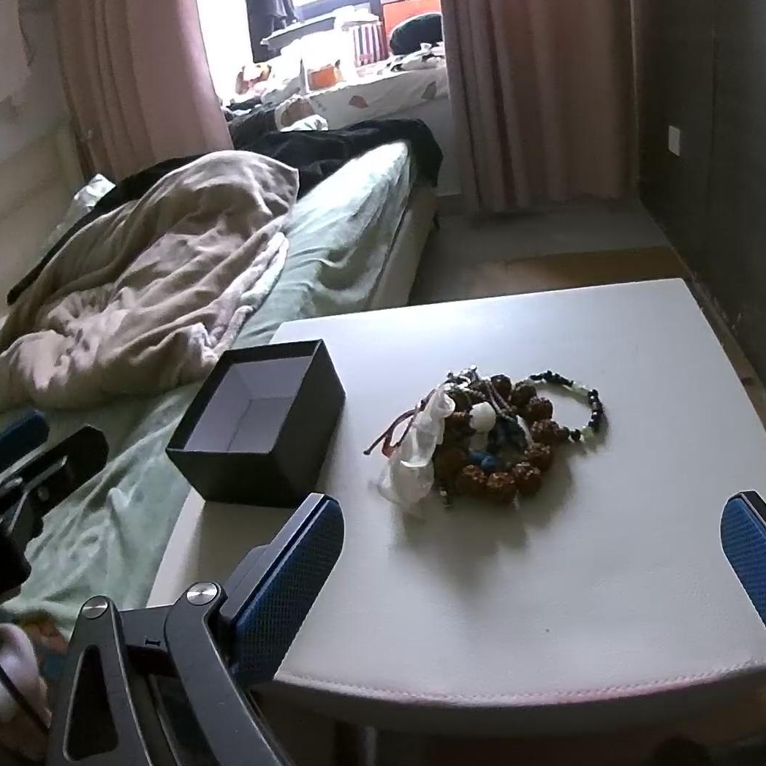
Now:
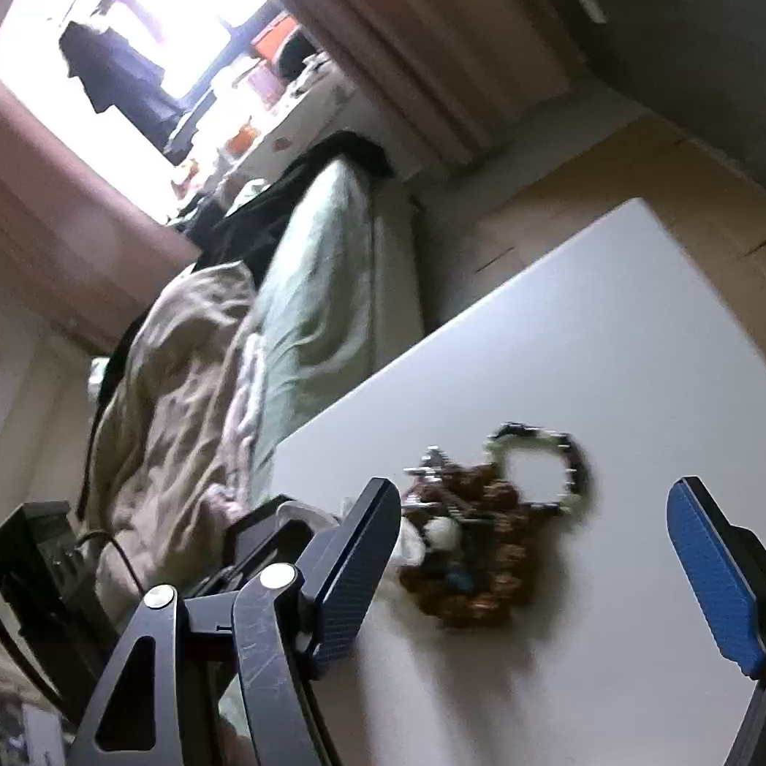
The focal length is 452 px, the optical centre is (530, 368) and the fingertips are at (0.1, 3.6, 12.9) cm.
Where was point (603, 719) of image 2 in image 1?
[585, 597]
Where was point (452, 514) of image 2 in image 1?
[494, 406]
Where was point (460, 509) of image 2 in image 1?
[500, 406]
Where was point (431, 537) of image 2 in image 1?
[472, 416]
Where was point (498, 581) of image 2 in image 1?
[518, 466]
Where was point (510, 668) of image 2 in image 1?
[501, 544]
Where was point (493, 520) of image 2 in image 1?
[525, 424]
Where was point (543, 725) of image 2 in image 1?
[525, 596]
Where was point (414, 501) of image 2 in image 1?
[461, 387]
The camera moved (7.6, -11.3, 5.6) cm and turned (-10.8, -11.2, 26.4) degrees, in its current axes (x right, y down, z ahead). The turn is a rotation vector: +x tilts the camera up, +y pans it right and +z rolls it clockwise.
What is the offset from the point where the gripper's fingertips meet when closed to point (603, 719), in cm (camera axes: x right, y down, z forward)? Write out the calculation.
In image 1: (585, 597)
Lens distortion: too large to triangulate
Estimated depth ≈ 15.7 cm
Right of the camera ≈ 3.3 cm
Down from the camera ≈ 15.9 cm
From the fingertips = (right, down, depth) - fingertips = (3.3, 15.9, 15.7) - (0.1, 3.6, 12.9) = (3.2, 12.3, 2.8) cm
Is that point where the fingertips would close? no
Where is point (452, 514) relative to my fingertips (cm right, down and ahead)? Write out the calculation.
In image 1: (494, 406)
Lens distortion: small
Corrected for the turn = (494, 406) rotated by (10.8, 11.2, -26.4) degrees = (581, 315)
Shift in y = 315 - 514 = -199 px
Pixels from centre = 315 - 368 = -53 px
Depth = (focal length * move down - pixels from centre * move ahead) / shift = (452 * (-11.3) - (-53) * 5.6) / (-199) = (-5107.6 - (-296.8)) / (-199) = -4810.8 / (-199) = 24.2 cm
Right of the camera ≈ -4.4 cm
Down from the camera ≈ 8.2 cm
From the fingertips = (right, down, depth) - fingertips = (-4.4, 8.2, 24.2) - (0.1, 3.6, 12.9) = (-4.5, 4.6, 11.3) cm
Is that point where the fingertips would close? no
